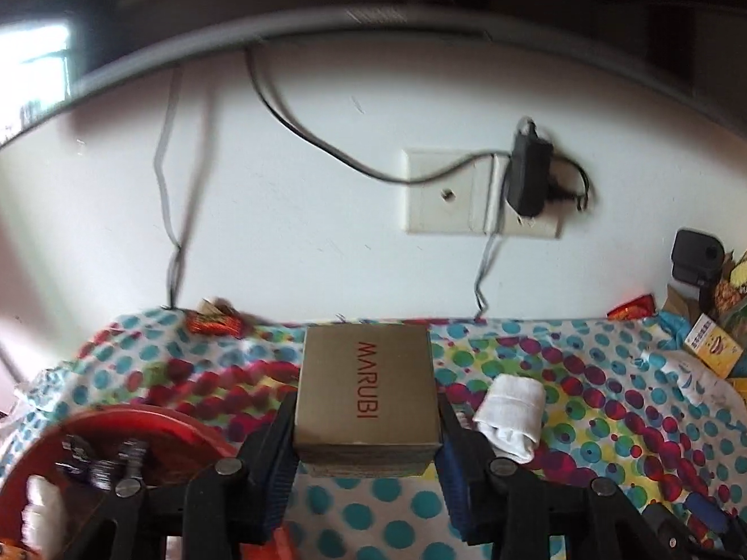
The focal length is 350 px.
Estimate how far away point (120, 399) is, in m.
0.306
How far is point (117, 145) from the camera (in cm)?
28.0
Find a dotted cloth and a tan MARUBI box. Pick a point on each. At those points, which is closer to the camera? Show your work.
Dotted cloth: pixel (634, 412), depth ≈ 28.1 cm
Tan MARUBI box: pixel (366, 412), depth ≈ 9.8 cm
Compare the depths: 9.8 < 28.1
Closer to the camera: tan MARUBI box
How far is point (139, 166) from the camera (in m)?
0.298
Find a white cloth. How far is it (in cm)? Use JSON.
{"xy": [508, 417], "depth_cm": 25.3}
